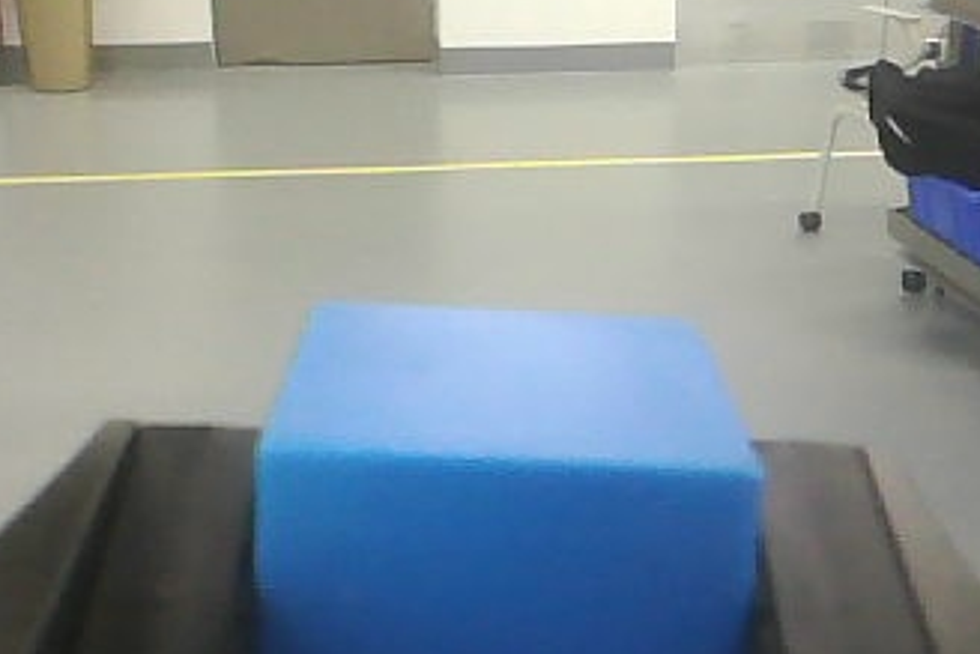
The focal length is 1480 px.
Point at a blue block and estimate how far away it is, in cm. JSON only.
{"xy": [512, 497], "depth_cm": 9.2}
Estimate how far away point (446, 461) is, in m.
0.092
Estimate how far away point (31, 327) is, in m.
2.973
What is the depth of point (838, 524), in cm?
9.8
